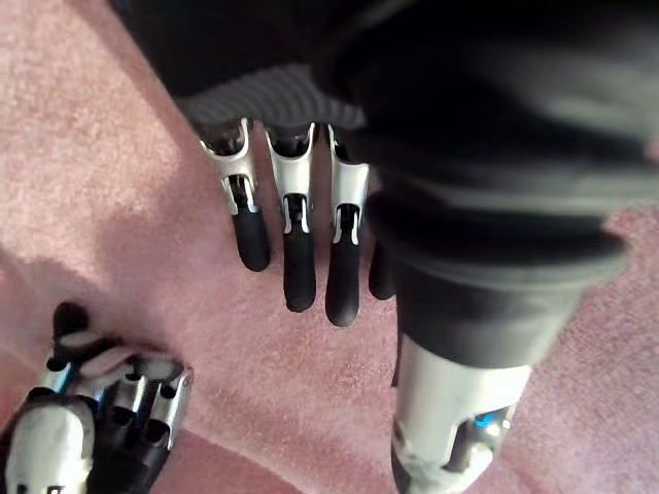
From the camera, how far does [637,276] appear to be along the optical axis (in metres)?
0.123

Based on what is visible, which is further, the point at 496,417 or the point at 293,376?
the point at 293,376

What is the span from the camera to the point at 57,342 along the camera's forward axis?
151mm

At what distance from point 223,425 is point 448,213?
18.4 centimetres

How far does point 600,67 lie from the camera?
0.039 meters

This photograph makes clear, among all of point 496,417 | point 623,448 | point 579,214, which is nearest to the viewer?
point 579,214

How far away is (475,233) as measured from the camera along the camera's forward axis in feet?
0.181

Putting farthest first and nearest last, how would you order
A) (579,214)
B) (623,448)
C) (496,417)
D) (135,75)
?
(623,448), (135,75), (496,417), (579,214)

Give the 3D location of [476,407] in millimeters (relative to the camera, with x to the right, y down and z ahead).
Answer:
(31, 34, 70)

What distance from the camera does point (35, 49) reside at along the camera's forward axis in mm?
112

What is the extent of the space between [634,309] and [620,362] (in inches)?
1.07

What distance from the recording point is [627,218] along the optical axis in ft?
0.379

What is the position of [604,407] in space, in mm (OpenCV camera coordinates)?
(127, 72, 147)

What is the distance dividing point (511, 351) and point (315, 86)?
66 millimetres

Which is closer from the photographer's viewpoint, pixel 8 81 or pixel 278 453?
pixel 8 81

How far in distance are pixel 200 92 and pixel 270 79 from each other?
18mm

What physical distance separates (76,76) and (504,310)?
0.159m

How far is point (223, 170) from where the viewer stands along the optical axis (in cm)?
11.4

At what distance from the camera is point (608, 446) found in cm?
15.5

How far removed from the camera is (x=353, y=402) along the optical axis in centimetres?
16.6

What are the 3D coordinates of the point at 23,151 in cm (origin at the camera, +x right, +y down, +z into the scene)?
(-12.9, -4.3, 12.6)

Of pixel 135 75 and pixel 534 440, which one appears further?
pixel 534 440

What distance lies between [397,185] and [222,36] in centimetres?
4.6
